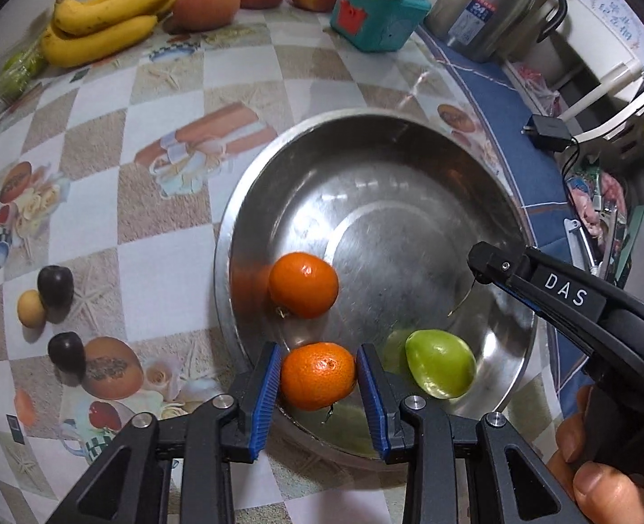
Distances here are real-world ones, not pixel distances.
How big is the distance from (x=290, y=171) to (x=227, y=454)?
143mm

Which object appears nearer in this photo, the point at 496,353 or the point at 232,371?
the point at 232,371

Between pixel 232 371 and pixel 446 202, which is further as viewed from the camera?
pixel 446 202

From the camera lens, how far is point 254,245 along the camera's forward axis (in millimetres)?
141

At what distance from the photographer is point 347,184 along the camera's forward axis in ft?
0.599

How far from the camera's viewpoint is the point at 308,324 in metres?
0.156

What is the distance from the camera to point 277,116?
0.183 meters

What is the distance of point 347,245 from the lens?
174 mm

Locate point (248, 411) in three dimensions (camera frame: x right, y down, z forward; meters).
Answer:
(-0.021, 0.042, 0.068)

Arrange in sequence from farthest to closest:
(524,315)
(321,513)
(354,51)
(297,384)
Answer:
(354,51) → (524,315) → (321,513) → (297,384)

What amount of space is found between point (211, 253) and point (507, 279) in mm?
165

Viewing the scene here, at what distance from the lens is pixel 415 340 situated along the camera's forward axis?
15.1cm

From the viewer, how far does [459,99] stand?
25.1 cm

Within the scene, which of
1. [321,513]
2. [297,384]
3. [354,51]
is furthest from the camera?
[354,51]

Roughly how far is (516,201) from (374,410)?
0.890 ft

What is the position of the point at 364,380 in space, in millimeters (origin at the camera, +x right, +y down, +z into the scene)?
(16, 44, 95)

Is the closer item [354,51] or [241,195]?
[241,195]

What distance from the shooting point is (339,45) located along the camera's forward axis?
0.226 metres

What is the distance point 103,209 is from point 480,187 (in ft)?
0.916

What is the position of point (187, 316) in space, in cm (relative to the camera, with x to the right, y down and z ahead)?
(-7.6, 3.0, 14.1)

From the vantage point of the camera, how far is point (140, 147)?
0.153 meters

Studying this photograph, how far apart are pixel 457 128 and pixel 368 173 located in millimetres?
135
